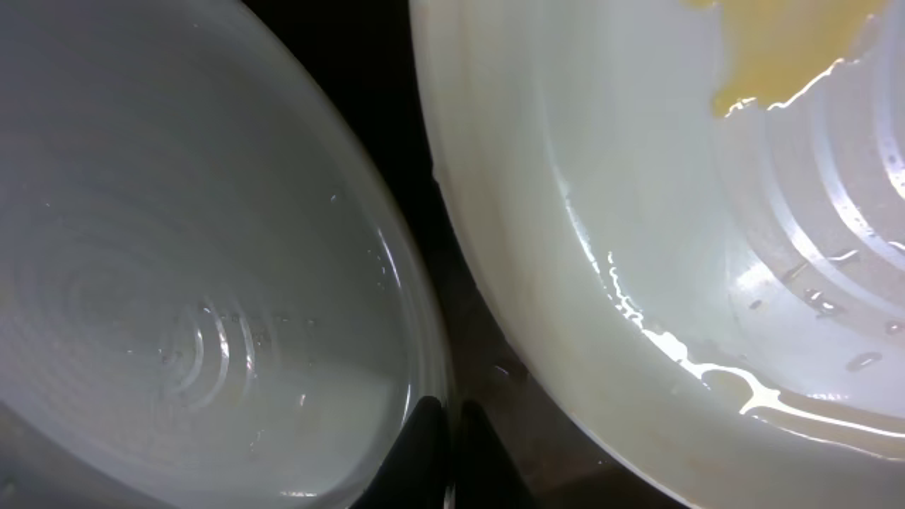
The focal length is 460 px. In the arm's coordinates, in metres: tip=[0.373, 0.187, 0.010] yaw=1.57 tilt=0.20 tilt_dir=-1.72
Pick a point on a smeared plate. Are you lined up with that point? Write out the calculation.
Smeared plate: pixel (637, 212)
Spot straight below the gripper: (458, 382)
Gap right in the image: about 0.031 m
Gap up in the image: about 0.046 m
Image right, in the arm's axes = (cos(yaw), sin(yaw)) = (cos(1.57), sin(1.57)) = (0.001, 1.000)
Image up, in the arm's axes = (-sin(yaw), cos(yaw)) = (-1.000, 0.001)
Move = gap right * image right + gap up * image up = 0.031 * (0.001, 1.000) + 0.046 * (-1.000, 0.001) = (-0.046, 0.031) m
New position = tip + move = (0.373, 0.187) + (-0.046, 0.031) = (0.327, 0.218) m
Distance to move = sqrt((-0.046)^2 + 0.031^2) = 0.055 m
Lined up (within 0.02 m)? 0.055 >= 0.02, so no
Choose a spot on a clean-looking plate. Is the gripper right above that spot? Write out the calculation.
Clean-looking plate: pixel (184, 283)
Spot straight below the gripper: (458, 382)
Gap right in the image: about -0.067 m
Gap up in the image: about 0.019 m
Image right, in the arm's axes = (cos(yaw), sin(yaw)) = (cos(1.57), sin(1.57)) = (0.001, 1.000)
Image up, in the arm's axes = (-sin(yaw), cos(yaw)) = (-1.000, 0.001)
Move = gap right * image right + gap up * image up = -0.067 * (0.001, 1.000) + 0.019 * (-1.000, 0.001) = (-0.019, -0.067) m
New position = tip + move = (0.373, 0.187) + (-0.019, -0.067) = (0.354, 0.120) m
Distance to move = sqrt((-0.019)^2 + (-0.067)^2) = 0.070 m
Lined up (within 0.02 m)? 0.070 >= 0.02, so no
